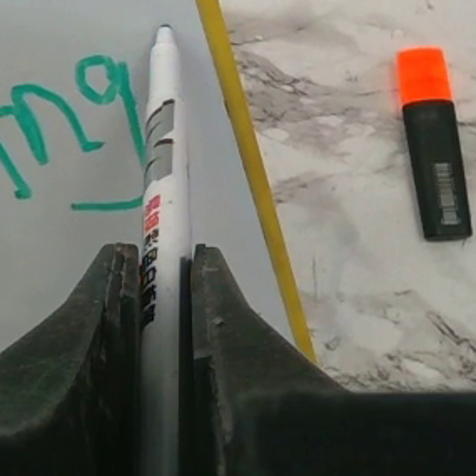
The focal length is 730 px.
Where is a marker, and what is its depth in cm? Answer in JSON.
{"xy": [428, 107], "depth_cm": 38.1}
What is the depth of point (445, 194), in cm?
36.7
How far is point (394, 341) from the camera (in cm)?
35.3
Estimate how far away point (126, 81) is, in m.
0.198
